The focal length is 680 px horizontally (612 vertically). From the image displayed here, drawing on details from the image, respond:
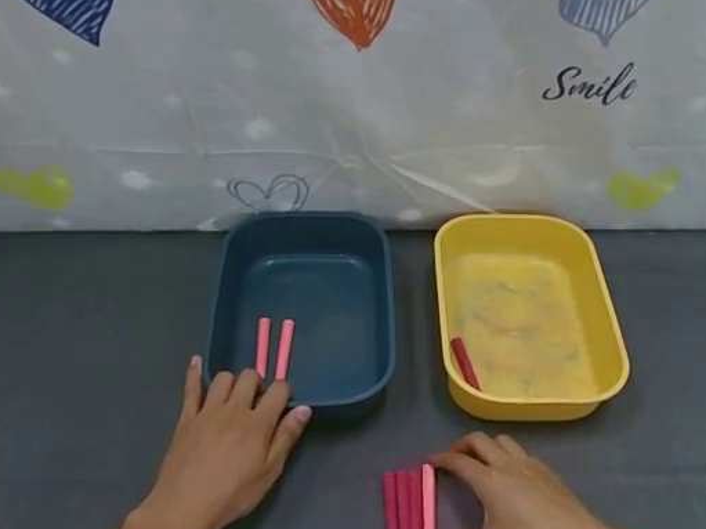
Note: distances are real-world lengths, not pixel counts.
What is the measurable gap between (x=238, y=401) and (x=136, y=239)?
0.347 metres

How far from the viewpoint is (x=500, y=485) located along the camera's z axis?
19.67 inches

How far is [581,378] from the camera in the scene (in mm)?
637

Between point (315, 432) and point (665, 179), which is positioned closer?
point (315, 432)

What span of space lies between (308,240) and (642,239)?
39.0 cm

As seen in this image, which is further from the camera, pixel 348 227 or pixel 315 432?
pixel 348 227

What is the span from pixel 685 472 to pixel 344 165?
17.15 inches

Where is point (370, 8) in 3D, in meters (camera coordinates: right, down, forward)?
(0.014, -0.219, 0.528)

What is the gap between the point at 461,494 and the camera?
0.565 m

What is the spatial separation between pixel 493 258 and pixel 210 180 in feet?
1.033

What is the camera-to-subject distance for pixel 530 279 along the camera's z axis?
0.728 meters

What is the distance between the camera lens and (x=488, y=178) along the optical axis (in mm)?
688

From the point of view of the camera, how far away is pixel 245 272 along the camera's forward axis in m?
0.710

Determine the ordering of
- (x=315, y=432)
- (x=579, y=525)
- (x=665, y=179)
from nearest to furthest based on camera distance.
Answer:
(x=579, y=525) → (x=315, y=432) → (x=665, y=179)

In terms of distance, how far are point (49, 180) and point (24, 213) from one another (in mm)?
76

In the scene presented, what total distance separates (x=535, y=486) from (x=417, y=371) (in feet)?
0.619

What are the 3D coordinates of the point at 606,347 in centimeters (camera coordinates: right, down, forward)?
(25.3, 9.2, 65.9)

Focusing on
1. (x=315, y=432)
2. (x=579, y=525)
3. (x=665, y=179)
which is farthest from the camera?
(x=665, y=179)

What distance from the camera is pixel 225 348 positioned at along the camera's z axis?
650 mm

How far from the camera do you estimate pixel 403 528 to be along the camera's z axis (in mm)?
541

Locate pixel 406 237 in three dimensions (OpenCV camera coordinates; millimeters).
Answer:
(60, -33, 749)

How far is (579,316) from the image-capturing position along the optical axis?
0.686 meters

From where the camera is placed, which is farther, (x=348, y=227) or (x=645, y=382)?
(x=348, y=227)
